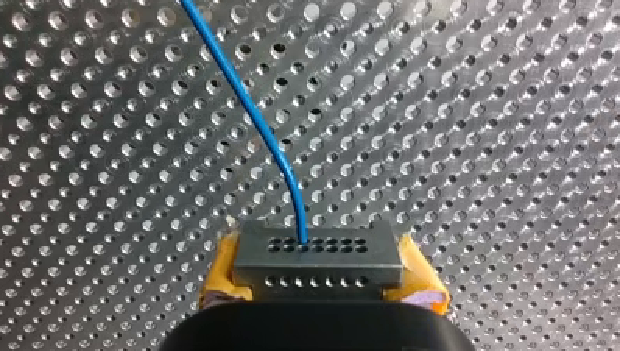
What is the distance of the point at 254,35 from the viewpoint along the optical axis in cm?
26.8

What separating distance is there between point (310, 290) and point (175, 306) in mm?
293

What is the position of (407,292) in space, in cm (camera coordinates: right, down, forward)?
(2.3, 2.8, 11.2)

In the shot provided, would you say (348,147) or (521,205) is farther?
(521,205)

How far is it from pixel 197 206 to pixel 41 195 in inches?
4.14

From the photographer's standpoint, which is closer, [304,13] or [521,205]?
[304,13]

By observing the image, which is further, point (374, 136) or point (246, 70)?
point (374, 136)

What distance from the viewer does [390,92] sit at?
0.285m

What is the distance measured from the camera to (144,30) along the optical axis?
265 mm

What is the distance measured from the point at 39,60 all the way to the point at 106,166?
0.074 m

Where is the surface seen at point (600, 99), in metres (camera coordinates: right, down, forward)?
(0.177, -0.046, 0.287)

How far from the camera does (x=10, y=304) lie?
1.220 ft

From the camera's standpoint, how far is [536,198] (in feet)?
1.071

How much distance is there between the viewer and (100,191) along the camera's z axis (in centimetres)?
32.3

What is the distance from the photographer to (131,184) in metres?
0.317

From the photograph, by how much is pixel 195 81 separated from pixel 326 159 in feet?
0.312

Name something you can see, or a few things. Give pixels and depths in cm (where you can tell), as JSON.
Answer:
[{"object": "blue cable", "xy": [243, 102]}, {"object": "connector", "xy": [320, 256], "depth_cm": 11.4}]

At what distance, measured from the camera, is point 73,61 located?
27.5 centimetres
